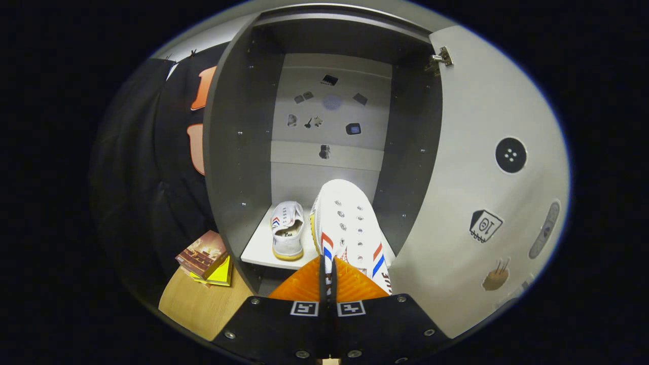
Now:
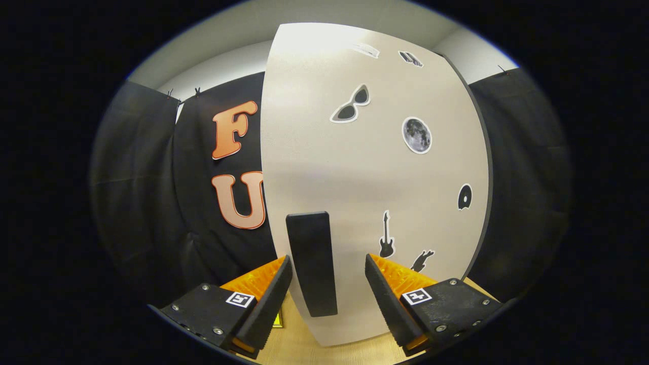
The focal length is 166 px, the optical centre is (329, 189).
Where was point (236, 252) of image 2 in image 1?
[201, 200]
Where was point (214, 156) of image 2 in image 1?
[192, 107]
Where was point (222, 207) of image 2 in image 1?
[193, 155]
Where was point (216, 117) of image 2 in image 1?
[202, 73]
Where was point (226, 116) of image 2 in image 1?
[209, 72]
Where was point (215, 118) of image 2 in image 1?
[201, 74]
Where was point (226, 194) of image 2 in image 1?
[197, 142]
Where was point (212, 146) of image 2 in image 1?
[192, 98]
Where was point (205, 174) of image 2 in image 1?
[183, 124]
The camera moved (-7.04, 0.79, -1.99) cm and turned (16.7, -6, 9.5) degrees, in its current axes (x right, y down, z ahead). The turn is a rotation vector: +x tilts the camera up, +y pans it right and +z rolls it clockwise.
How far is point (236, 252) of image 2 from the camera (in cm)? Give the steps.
Match in image 1: (201, 200)
Lens distortion: too large to triangulate
Estimated depth ≈ 63.2 cm
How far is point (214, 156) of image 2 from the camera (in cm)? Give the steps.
Match in image 1: (192, 107)
Lens distortion: too large to triangulate
Estimated depth ≈ 60.6 cm
